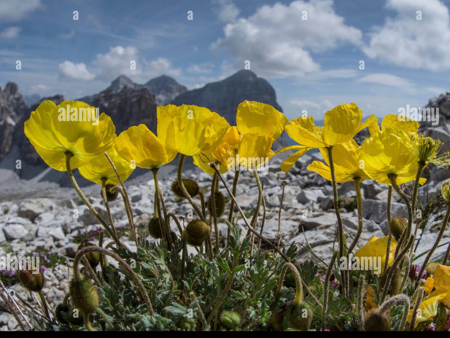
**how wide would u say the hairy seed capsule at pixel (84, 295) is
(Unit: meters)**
0.010

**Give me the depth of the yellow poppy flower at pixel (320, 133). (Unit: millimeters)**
245

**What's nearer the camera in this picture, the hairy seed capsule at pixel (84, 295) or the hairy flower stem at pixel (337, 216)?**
hairy seed capsule

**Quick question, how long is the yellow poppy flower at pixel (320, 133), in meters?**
0.046

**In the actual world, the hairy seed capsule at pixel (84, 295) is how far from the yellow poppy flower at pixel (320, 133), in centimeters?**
12.5

